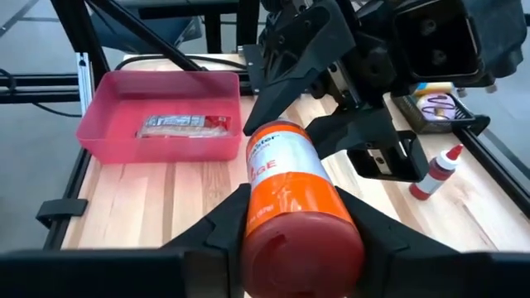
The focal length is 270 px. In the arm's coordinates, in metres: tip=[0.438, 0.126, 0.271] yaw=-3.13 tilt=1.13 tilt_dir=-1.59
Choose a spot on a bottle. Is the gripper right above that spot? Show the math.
Bottle: pixel (289, 190)
Where the gripper would land: (291, 196)
Error right in the image ≈ -0.006 m
Error up in the image ≈ -0.017 m, ignoring height (the point only appears above the landing spot because of the viewpoint)
Image right, in the arm's axes = (cos(yaw), sin(yaw)) = (cos(-3.13), sin(-3.13)) = (-1.000, -0.012)
Image up, in the arm's axes = (-sin(yaw), cos(yaw)) = (0.012, -1.000)
Move = error right × image right + error up × image up = -0.006 × (-1.000, -0.012) + (-0.017) × (0.012, -1.000) = (0.006, 0.017) m
Target = tip + move = (0.438, 0.126) + (0.006, 0.017) = (0.444, 0.143) m
Length of the move = √(0.006² + 0.017²) = 0.018 m
Lined up (within 0.02 m)? 0.018 < 0.02, so yes
